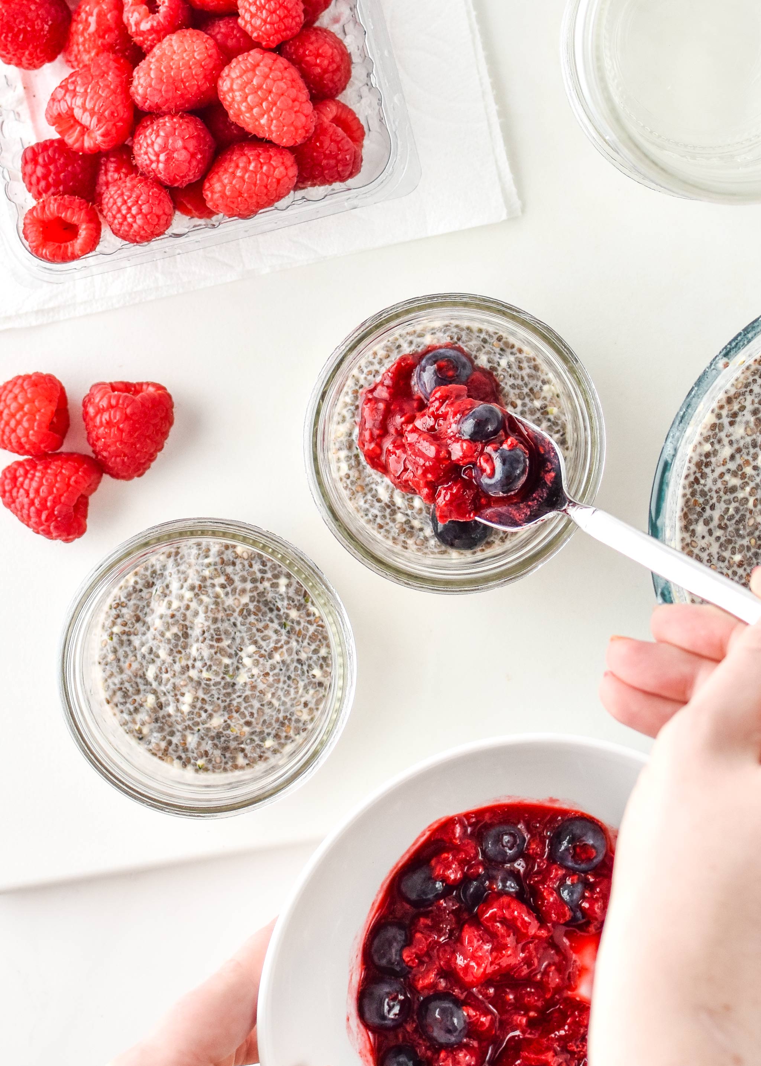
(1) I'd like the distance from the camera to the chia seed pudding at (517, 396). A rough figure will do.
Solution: Around 36cm
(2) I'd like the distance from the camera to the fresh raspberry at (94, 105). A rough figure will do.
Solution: Around 35cm
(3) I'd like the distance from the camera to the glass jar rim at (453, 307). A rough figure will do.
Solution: Around 36cm
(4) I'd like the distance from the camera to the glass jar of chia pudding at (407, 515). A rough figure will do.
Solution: Around 36cm
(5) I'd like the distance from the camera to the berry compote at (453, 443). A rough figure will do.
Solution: Around 33cm
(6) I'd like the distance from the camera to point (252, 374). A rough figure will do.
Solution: Around 38cm
